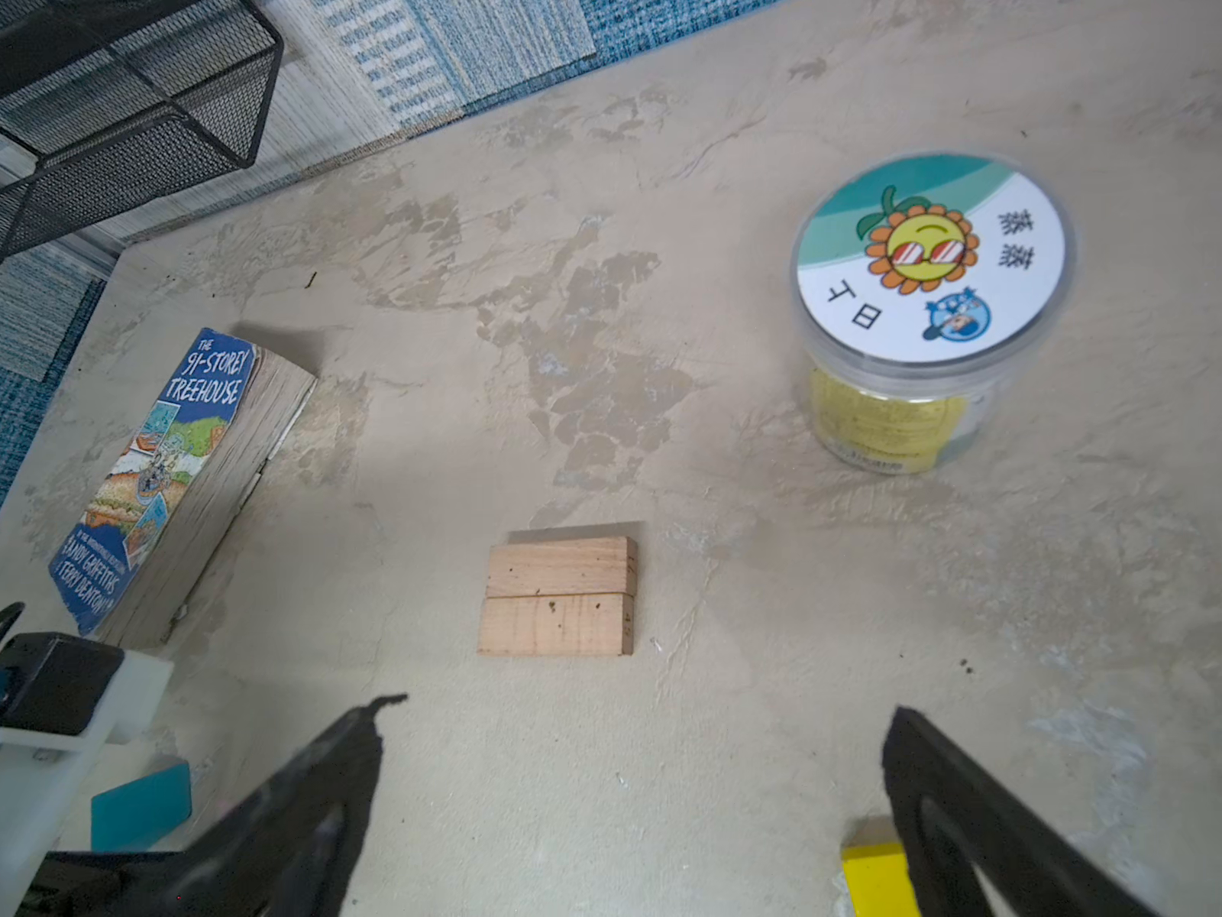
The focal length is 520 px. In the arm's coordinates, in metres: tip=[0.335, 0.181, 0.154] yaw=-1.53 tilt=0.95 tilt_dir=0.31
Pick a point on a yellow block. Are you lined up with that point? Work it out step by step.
Yellow block: at (877, 867)
Going straight down, the gripper lands at: (745, 726)
Offset right in the image ≈ 0.042 m
Offset up in the image ≈ -0.040 m
Image right, in the arm's axes = (cos(yaw), sin(yaw)) = (cos(-1.53), sin(-1.53)) = (0.041, -0.999)
Image up, in the arm's axes = (-sin(yaw), cos(yaw)) = (0.999, 0.041)
Move = offset right × image right + offset up × image up = 0.042 × (0.041, -0.999) + (-0.040) × (0.999, 0.041) = (-0.038, -0.044) m
New position = tip + move = (0.335, 0.181) + (-0.038, -0.044) = (0.297, 0.137) m
Length of the move = √((-0.038)² + (-0.044)²) = 0.058 m
Lined up (within 0.02 m)? 0.058 ≥ 0.02, so no
